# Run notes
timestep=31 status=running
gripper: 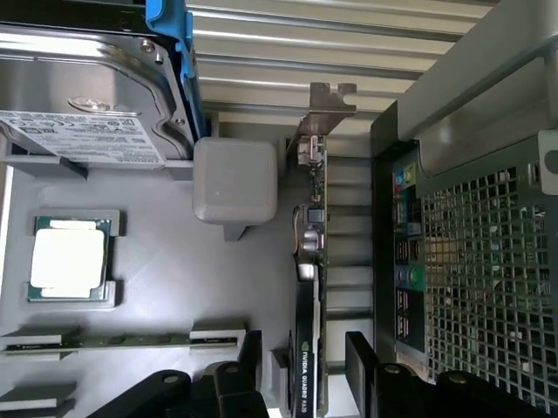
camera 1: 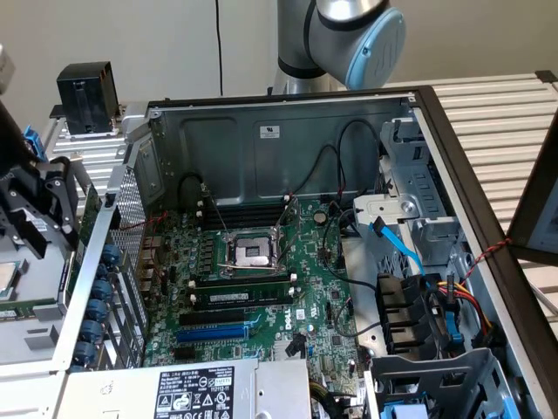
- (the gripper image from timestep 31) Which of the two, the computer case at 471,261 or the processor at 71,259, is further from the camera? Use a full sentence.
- In terms of distance to the camera, between the computer case at 471,261 and the processor at 71,259 the larger belongs to the processor.
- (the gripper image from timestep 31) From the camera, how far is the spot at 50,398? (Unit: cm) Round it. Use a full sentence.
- From the lens, the spot at 50,398 is about 20 centimetres away.
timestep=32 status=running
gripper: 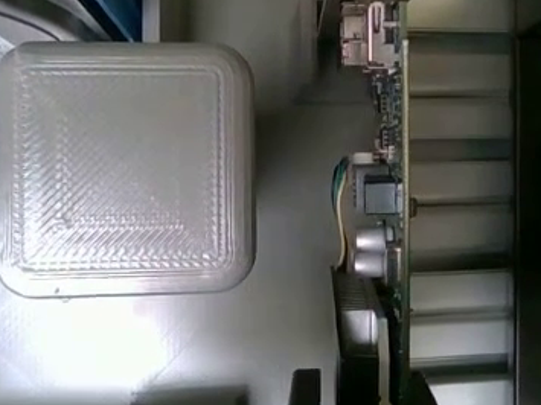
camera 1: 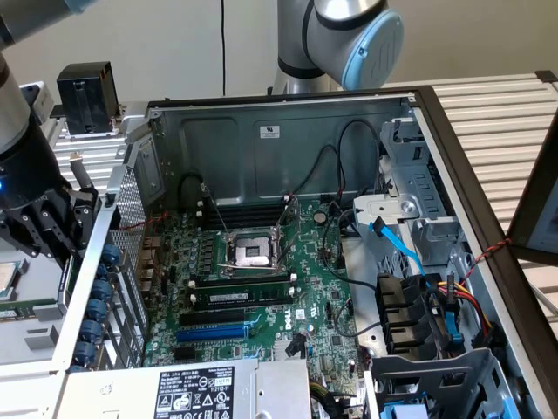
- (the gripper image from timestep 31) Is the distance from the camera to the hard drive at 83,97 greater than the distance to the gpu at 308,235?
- no
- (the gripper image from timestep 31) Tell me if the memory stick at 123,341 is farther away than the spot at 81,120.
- yes
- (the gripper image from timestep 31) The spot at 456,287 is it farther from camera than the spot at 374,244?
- no
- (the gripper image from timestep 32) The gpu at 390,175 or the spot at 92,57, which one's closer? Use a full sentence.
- Out of the spot at 92,57 and the gpu at 390,175, closest to the camera is the spot at 92,57.
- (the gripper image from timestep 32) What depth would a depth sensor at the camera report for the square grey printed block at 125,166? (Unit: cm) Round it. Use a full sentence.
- The image puts the square grey printed block at 125,166 at a depth of 6 centimetres.
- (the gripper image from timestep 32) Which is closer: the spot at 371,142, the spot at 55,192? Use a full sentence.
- Weighing the spot at 371,142 against the spot at 55,192 for camera distance, the nearer is the spot at 55,192.
